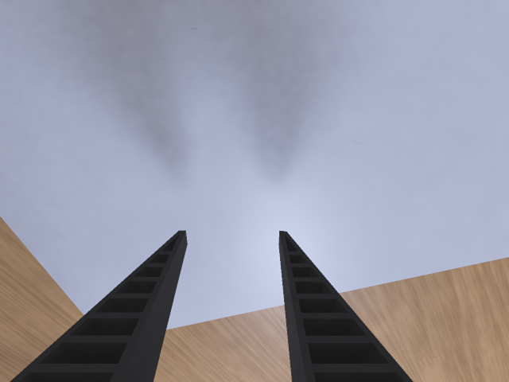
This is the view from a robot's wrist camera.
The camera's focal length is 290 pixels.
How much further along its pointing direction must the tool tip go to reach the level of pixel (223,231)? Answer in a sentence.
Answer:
The along-axis distance from the fingertips to pixel (223,231) works out to 3.3 cm.
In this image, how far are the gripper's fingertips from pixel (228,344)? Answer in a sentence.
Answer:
The distance separating pixel (228,344) from the fingertips is 14.3 cm.
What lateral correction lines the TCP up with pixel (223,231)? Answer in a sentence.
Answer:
The side offset from the fingertips to pixel (223,231) works out to 0.9 cm left.
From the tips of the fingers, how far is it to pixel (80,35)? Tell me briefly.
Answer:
Distance from the fingertips to pixel (80,35): 12.6 cm.
